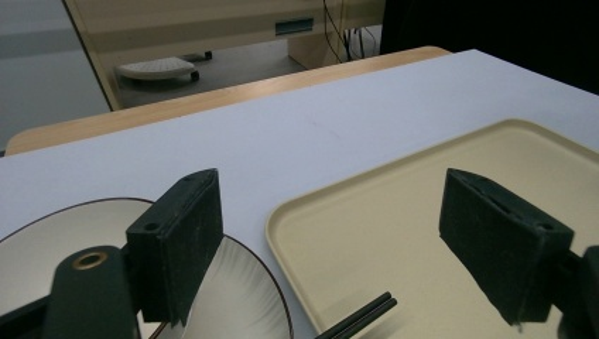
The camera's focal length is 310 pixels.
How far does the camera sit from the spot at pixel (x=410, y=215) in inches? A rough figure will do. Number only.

11

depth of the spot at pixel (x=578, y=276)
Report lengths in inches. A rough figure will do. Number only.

2

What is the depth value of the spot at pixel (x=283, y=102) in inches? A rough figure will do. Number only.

17

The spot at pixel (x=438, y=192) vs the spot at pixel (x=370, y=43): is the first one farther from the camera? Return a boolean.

False

